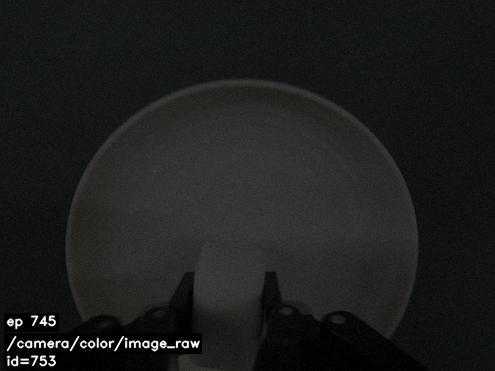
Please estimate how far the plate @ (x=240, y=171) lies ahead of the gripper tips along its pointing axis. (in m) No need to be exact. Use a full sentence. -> The gripper's remaining advance to be level with the plate @ (x=240, y=171) is 0.03 m.
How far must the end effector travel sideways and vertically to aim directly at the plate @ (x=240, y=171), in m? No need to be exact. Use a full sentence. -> To point right at the plate @ (x=240, y=171), I need to shift 0.00 m right and 0.07 m up.
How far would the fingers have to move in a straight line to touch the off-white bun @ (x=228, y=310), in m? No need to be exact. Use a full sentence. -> The off-white bun @ (x=228, y=310) sits 0.03 m from the gripper's fingertips.
